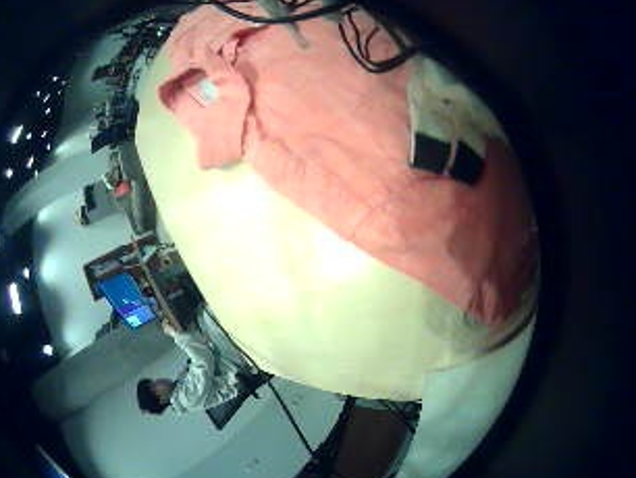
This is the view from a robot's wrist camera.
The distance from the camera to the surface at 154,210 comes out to 2067 mm.
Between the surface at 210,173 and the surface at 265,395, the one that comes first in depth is the surface at 210,173.
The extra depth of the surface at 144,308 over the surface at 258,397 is 179 mm.
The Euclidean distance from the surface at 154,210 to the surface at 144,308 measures 2424 mm.
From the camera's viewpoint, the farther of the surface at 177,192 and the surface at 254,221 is the surface at 177,192.
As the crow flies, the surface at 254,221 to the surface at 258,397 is 1225 mm.
